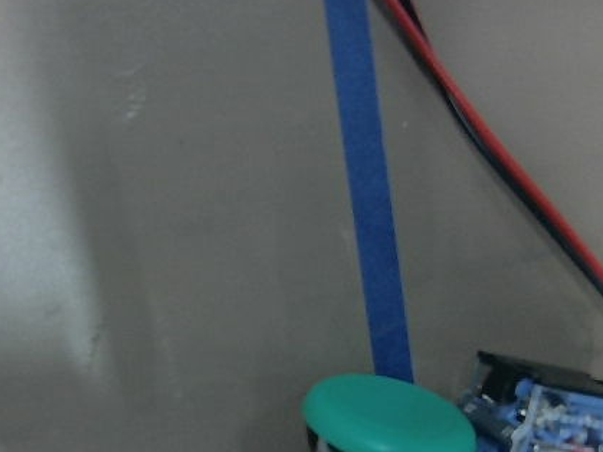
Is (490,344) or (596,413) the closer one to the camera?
(596,413)

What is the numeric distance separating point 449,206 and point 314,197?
0.114 feet

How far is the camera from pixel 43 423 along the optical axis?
0.15 m

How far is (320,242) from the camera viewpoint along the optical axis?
0.532 ft

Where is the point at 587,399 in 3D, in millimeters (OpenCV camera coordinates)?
(65, 39, 152)

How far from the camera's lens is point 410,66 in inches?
6.41

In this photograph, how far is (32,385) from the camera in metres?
0.15

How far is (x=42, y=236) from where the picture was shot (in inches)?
5.80

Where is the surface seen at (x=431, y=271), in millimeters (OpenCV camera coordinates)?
(33, 12, 170)

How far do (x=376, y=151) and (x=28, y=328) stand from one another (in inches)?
3.60

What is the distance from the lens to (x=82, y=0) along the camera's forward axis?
0.14 m

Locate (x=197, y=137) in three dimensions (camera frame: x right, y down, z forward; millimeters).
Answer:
(-24, -20, 153)

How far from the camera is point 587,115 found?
17.5 cm

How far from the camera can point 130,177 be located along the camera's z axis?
15.0 centimetres

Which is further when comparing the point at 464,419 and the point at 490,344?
the point at 490,344

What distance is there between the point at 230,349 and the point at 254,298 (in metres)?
0.01

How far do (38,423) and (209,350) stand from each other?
1.71 inches

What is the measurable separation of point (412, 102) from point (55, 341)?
0.10 meters

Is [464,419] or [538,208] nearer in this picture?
[464,419]

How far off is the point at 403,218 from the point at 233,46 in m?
0.06

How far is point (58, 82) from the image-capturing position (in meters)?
0.14
